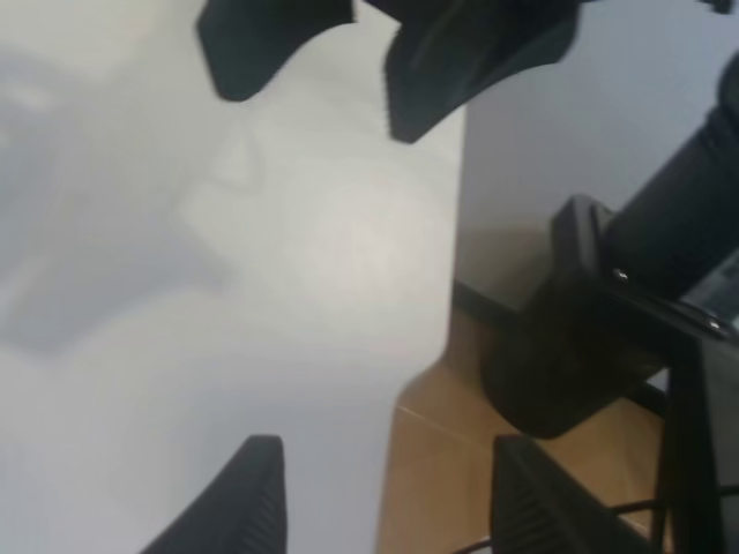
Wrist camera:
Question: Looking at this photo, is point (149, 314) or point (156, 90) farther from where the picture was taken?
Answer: point (156, 90)

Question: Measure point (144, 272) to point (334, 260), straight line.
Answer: roughly 4.2 inches

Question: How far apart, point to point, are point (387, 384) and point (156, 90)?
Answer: roughly 8.0 inches

